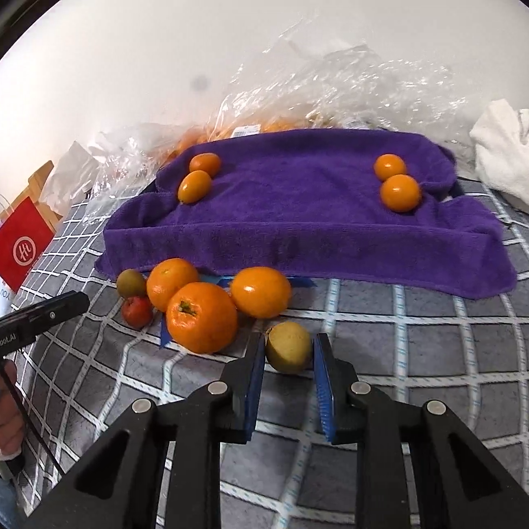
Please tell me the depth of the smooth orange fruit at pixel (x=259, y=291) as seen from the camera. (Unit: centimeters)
13.8 centimeters
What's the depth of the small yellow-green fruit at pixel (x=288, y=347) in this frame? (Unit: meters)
0.106 meters
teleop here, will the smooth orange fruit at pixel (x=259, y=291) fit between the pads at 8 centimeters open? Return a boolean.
true
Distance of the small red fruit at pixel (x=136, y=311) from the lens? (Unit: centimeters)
15.1 centimeters
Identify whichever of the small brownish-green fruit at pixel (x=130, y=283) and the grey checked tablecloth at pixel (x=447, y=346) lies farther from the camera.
the small brownish-green fruit
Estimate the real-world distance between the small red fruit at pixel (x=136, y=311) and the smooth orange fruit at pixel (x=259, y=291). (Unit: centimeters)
9.3 centimeters
